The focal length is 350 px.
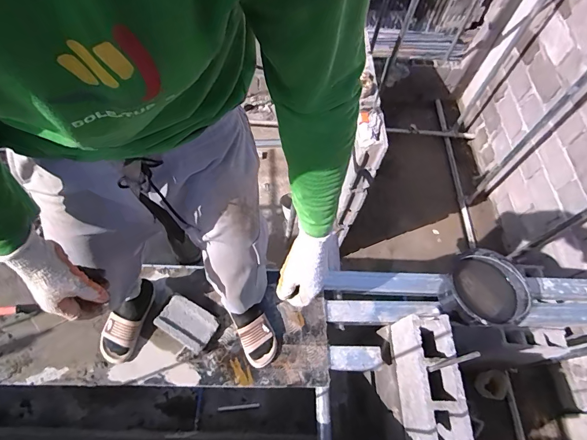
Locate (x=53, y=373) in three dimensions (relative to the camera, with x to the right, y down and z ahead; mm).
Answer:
(-750, 480, 1040)

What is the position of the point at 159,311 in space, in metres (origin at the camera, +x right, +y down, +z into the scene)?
(-0.452, 0.308, 1.143)

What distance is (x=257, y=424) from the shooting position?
2.205 metres

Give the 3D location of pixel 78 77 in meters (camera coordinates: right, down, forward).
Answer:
(-0.133, -0.087, 0.212)

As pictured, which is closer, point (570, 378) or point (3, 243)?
point (3, 243)

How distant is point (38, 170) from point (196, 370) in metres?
0.813

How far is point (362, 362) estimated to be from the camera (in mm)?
1159

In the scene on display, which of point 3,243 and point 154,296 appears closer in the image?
point 3,243

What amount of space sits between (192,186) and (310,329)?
80.2 cm

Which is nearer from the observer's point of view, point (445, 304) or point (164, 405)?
point (445, 304)

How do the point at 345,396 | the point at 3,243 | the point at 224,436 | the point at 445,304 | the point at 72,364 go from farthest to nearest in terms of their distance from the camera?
the point at 224,436, the point at 345,396, the point at 445,304, the point at 72,364, the point at 3,243

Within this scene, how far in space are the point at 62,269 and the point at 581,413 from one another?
2.869 metres

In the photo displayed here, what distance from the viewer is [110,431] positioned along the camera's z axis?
2087 millimetres

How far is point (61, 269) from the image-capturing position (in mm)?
486

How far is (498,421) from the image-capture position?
2315 mm

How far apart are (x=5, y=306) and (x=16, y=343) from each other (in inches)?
4.91

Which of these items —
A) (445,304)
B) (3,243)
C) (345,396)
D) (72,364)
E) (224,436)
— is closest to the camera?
(3,243)

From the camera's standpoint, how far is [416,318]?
1.086 meters

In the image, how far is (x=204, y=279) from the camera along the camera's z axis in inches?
48.87

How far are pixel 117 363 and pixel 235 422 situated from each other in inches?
56.44

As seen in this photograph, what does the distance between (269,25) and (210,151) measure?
261mm

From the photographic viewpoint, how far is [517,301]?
1179 millimetres

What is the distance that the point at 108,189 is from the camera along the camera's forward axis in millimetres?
512
